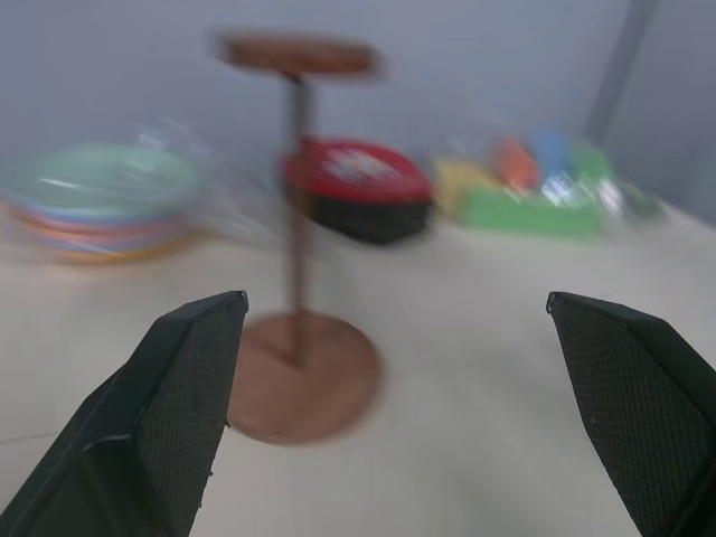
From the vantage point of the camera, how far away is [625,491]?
0.240 ft

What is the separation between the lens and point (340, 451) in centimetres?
30.6

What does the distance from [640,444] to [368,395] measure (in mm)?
290

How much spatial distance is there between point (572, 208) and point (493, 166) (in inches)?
4.93

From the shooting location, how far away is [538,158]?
62.7cm

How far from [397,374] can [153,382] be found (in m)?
0.327

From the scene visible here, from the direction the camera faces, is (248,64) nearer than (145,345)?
No

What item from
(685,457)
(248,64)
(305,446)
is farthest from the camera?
(305,446)

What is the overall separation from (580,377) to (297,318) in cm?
27.5

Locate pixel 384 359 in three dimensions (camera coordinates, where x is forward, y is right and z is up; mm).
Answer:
(389, 23, -79)

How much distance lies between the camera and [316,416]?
0.325 meters

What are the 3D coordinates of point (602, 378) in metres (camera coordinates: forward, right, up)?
(0.081, 0.046, -0.020)

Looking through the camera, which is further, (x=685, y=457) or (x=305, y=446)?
(x=305, y=446)

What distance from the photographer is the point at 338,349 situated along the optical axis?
1.261 feet

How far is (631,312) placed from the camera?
0.081 m

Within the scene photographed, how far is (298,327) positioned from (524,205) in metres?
0.388

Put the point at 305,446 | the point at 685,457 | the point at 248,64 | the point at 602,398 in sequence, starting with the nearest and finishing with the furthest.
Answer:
the point at 685,457 → the point at 602,398 → the point at 248,64 → the point at 305,446

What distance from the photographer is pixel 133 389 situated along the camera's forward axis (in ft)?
0.200

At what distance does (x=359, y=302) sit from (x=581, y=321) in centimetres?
37.0

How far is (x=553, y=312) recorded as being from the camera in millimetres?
97

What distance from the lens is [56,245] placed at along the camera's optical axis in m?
0.450

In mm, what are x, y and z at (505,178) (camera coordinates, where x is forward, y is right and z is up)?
(630, 210, 132)
